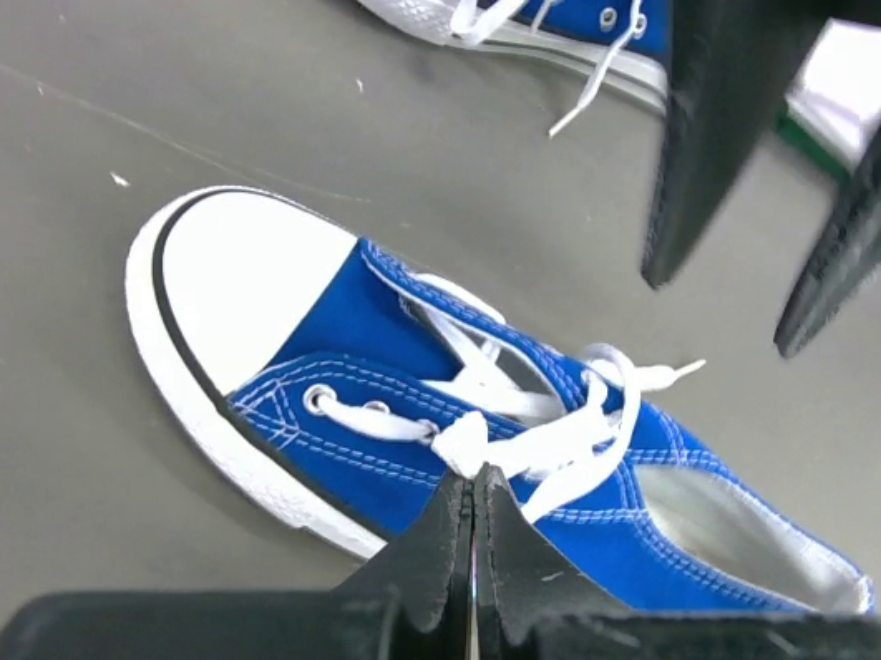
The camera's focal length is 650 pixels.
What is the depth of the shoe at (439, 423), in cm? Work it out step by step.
Physical span ≈ 24.3 cm
Opposite edges: (127, 299), (871, 596)
Apparent span = √((871 - 127)² + (596 - 299)²) = 801 px
Distance = focal length · physical span / apparent span = 650 · 24.3 / 801 = 19.7 cm
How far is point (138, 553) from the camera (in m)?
0.191
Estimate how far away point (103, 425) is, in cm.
19.9
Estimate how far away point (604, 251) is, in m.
0.315
